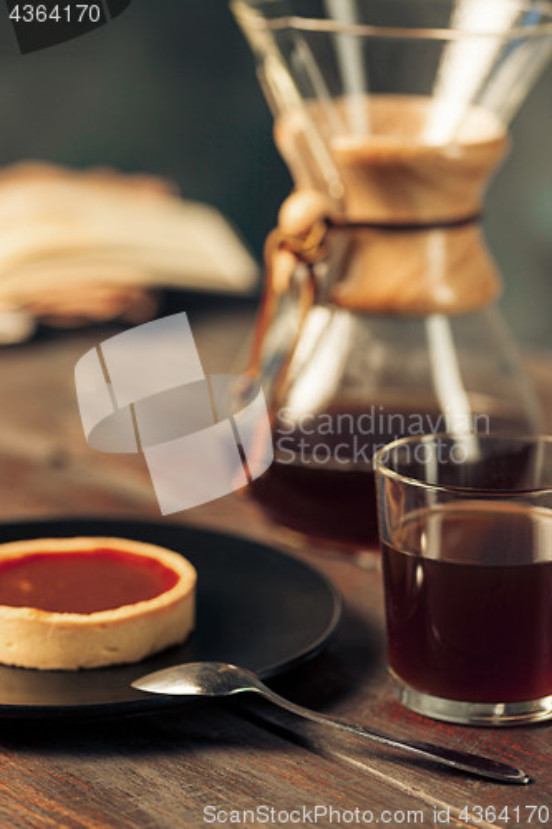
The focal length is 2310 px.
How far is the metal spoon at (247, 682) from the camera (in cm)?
81.4
